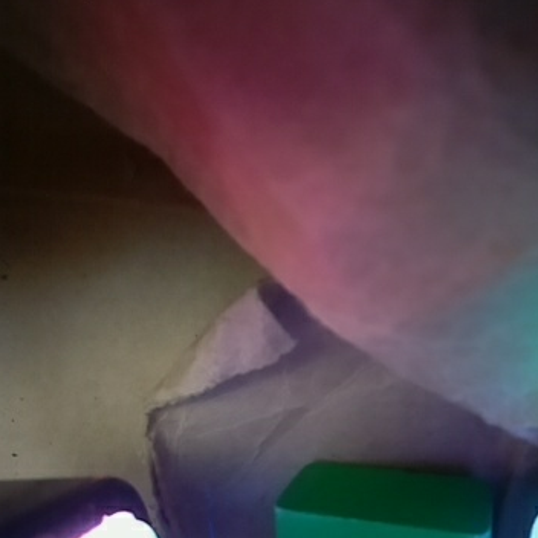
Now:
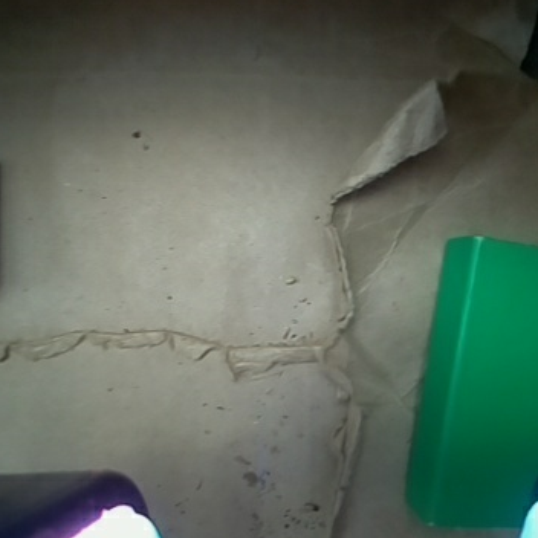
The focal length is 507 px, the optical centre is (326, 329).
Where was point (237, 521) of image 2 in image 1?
out of view
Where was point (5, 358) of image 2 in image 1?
out of view
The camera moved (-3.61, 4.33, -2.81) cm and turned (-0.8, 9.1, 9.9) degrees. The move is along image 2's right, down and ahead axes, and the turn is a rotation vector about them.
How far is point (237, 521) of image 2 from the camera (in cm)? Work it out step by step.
In image 1: out of view, so can't triangulate
Depth by eye ≈ 11.6 cm
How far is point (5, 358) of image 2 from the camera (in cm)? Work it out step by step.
In image 1: out of view, so can't triangulate
Depth by eye ≈ 10.9 cm
